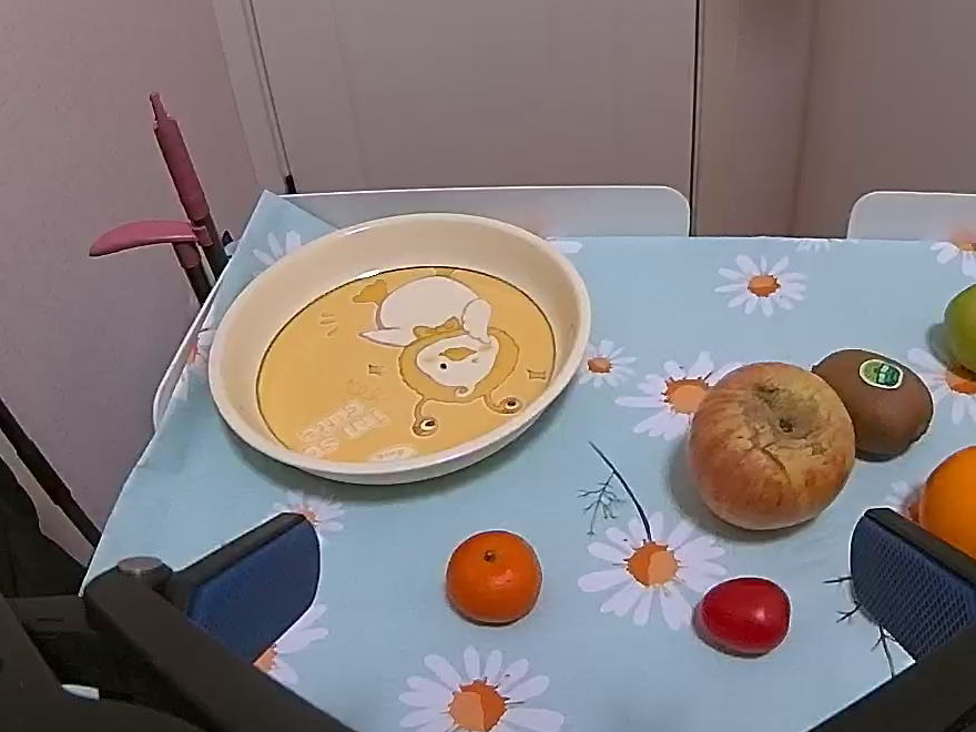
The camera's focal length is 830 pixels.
Q1. Would the claim that the tangerine at [494, 571] is smaller than the big brownish apple at [771, 441] be incorrect for the real objects?
A1. No.

Q2. Would the big brownish apple at [771, 441] overhang the gripper more than the tangerine at [494, 571] does?
A2. Yes.

Q3. After a horizontal flip of the image, would the big brownish apple at [771, 441] sit on the left side of the tangerine at [494, 571]?
A3. Yes.

Q4. Sweeping your gaze from the left side of the picture, which of the tangerine at [494, 571] or the kiwi at [887, 402] would you notice earlier?
A4. The tangerine.

Q5. If I push the big brownish apple at [771, 441] from its left side, will it move toward the centre or away from the centre of the photo?
A5. Away from the centre.

Q6. Which vertical edge of the picture, left or right, is nearest to the kiwi at [887, 402]?
A6. Right.

